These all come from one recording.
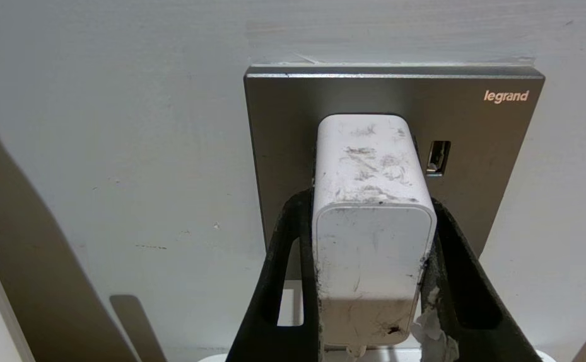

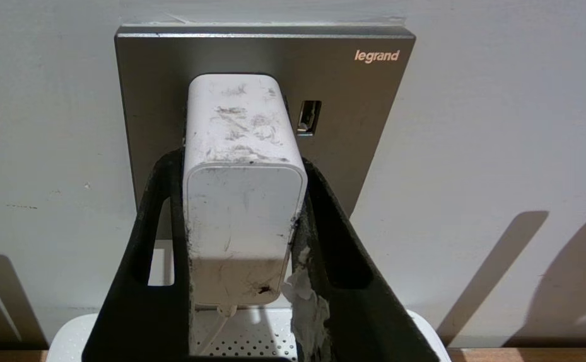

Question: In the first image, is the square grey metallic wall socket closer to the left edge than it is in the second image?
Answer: No

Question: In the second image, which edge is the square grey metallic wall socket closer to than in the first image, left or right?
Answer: Left

